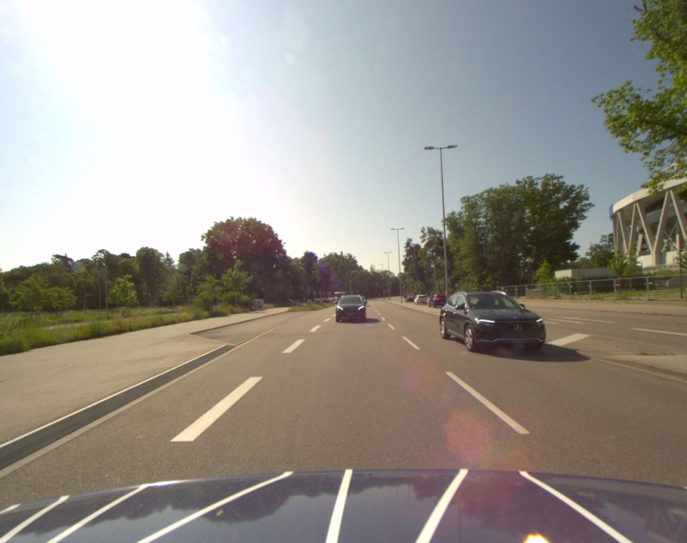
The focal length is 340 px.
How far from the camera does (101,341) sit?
15019 mm

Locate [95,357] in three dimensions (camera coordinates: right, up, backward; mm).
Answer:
(-7537, -2630, -10301)

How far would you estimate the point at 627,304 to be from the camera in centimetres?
2626

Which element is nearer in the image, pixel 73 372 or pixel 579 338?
pixel 73 372

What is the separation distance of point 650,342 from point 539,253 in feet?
234

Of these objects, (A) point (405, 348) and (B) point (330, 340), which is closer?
(A) point (405, 348)

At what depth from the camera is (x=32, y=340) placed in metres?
12.7

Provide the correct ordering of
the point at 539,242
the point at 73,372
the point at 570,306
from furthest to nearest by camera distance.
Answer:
the point at 539,242 → the point at 570,306 → the point at 73,372

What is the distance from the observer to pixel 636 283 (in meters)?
48.0

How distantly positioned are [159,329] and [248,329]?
19.2 ft

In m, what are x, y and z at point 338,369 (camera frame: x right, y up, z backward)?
(-0.12, -2.26, -7.66)

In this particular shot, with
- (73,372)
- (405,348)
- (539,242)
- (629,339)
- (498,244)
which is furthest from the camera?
(539,242)

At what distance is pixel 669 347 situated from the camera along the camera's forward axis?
939 cm

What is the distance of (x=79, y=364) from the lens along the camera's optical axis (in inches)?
359

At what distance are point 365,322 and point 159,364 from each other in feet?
44.6

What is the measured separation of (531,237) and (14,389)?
3260 inches

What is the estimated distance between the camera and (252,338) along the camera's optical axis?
1398 cm

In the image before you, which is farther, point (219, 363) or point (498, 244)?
point (498, 244)

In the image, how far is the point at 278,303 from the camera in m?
56.0

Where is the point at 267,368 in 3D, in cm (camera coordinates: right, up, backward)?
(-182, -233, -802)

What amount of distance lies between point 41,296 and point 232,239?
3941 centimetres

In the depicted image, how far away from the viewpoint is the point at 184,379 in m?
7.12

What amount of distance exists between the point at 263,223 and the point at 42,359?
69351 millimetres
